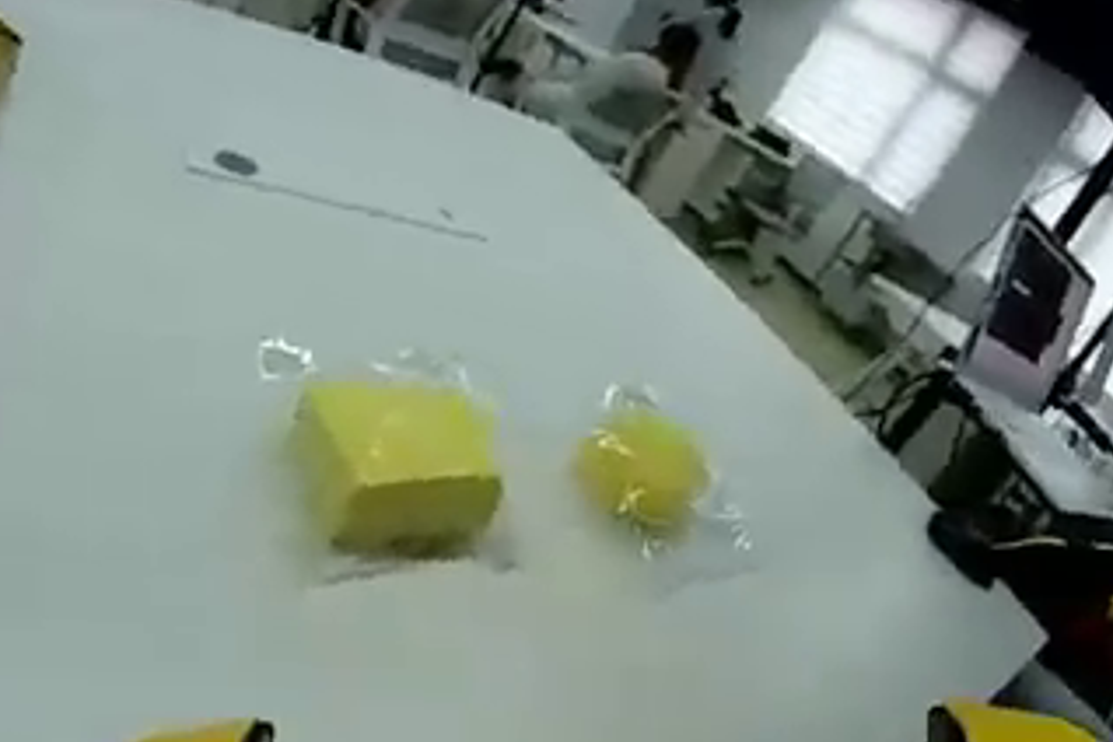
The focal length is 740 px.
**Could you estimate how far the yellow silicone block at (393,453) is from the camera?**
Roughly 318 mm from the viewpoint.

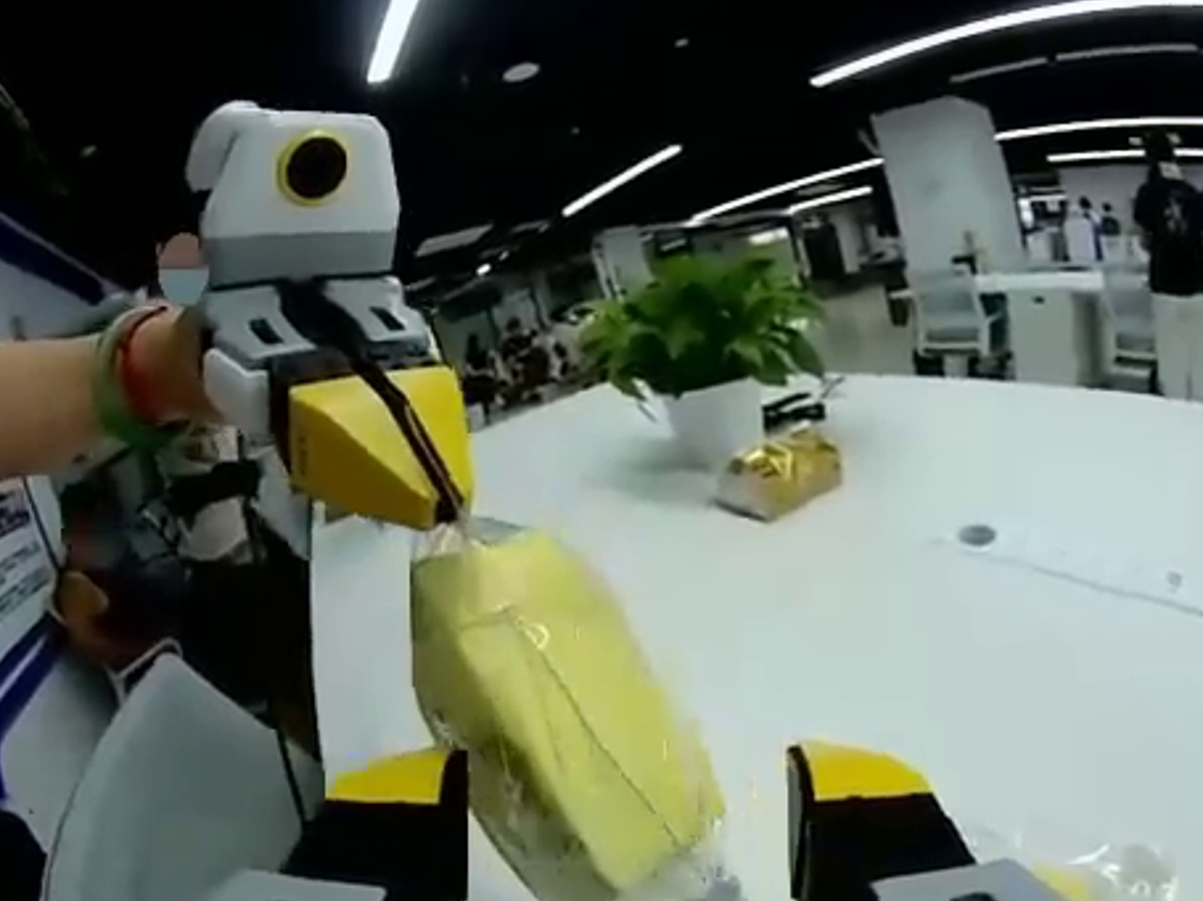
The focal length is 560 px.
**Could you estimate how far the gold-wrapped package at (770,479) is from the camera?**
Roughly 618 mm from the viewpoint.

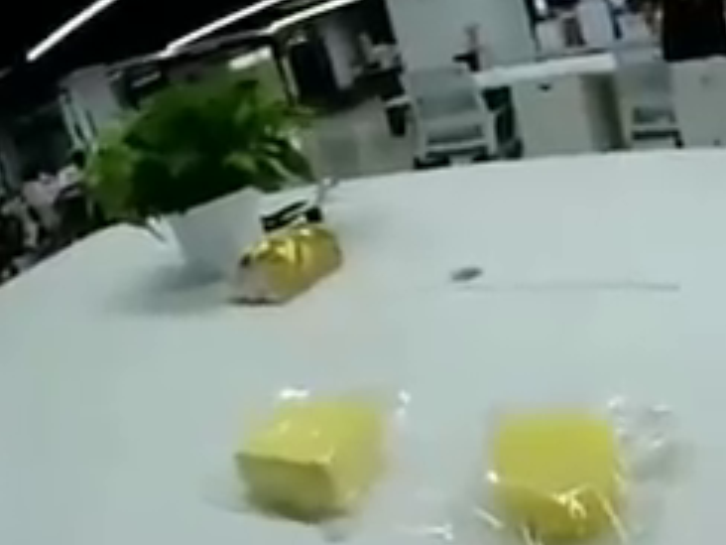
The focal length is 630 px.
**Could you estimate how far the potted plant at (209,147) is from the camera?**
Roughly 885 mm from the viewpoint.

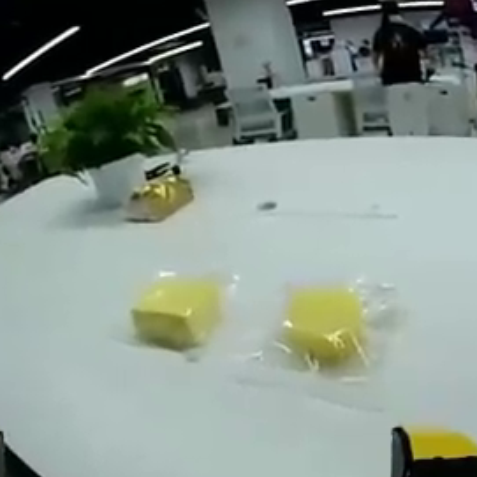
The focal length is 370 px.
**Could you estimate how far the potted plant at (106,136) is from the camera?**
Roughly 866 mm from the viewpoint.

